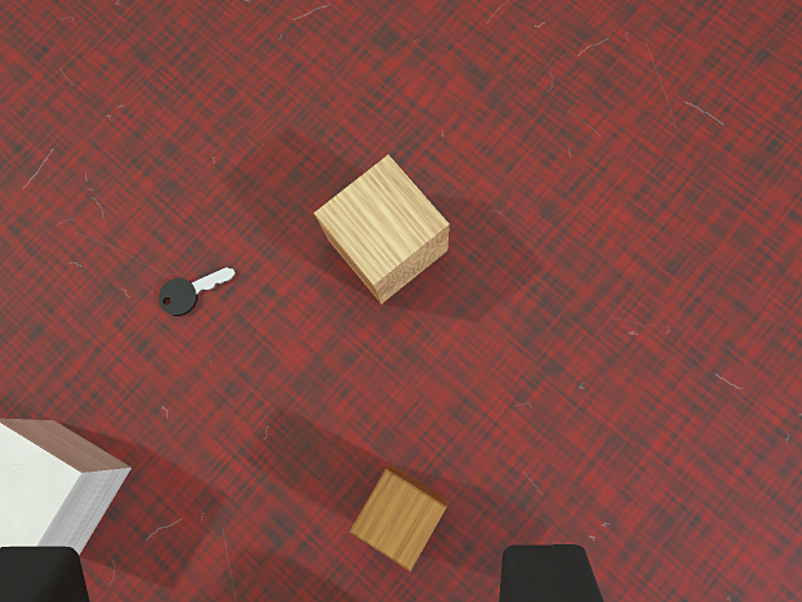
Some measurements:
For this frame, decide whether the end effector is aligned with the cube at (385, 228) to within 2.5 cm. yes
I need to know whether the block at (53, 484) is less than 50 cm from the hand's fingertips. yes
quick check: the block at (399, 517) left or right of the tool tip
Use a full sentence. To center on the block at (399, 517), the arm must translate right.
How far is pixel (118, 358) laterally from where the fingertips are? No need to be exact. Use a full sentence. Compared with the fingertips, pixel (118, 358) sits off to the side by 12 cm to the left.
